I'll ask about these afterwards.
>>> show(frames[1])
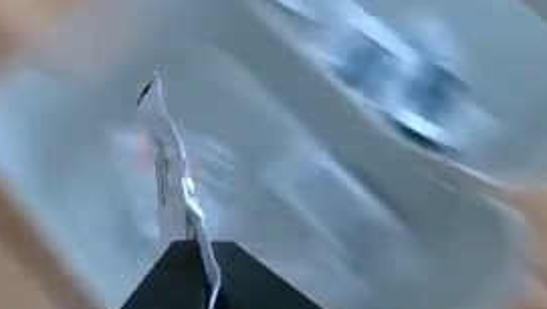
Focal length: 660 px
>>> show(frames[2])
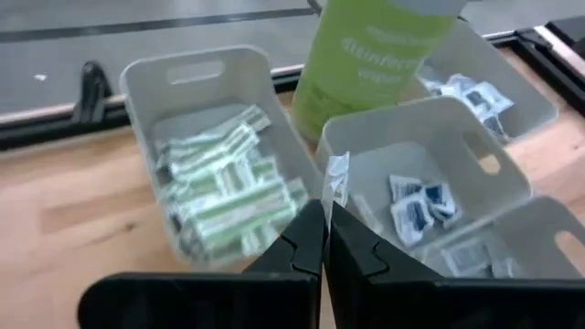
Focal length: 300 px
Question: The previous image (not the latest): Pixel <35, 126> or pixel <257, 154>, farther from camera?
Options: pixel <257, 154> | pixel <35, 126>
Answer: pixel <257, 154>

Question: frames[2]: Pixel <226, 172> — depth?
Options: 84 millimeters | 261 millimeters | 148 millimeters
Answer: 261 millimeters

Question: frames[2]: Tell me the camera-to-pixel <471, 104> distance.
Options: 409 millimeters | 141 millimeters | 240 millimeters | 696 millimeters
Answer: 409 millimeters

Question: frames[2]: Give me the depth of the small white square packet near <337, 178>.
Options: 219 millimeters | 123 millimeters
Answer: 123 millimeters

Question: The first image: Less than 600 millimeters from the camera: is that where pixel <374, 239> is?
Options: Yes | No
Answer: Yes

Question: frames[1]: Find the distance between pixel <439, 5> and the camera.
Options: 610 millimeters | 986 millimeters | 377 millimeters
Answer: 377 millimeters

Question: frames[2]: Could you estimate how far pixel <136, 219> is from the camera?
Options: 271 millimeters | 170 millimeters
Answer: 271 millimeters

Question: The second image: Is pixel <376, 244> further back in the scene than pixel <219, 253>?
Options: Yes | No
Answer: No

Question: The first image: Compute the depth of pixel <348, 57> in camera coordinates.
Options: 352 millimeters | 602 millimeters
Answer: 352 millimeters

